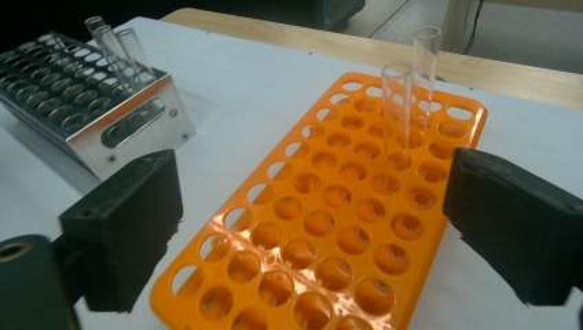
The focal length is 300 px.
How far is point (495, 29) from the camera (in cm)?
164.8
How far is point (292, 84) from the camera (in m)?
0.363
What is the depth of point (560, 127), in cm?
26.7
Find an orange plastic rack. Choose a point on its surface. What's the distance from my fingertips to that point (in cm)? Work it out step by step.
Where the fingertips would meet: at (314, 182), depth ~ 11.2 cm
Orange plastic rack: at (308, 257), depth ~ 16.5 cm
Ahead = object depth - fingertip depth = 16.5 - 11.2 = 5.3 cm
Right of the fingertips ~ 0.1 cm
Down from the fingertips ~ 4.5 cm
Total distance = sqrt(ahead**2 + right**2 + down**2) = sqrt(5.3**2 + 0.1**2 + 4.5**2) = 7.0 cm
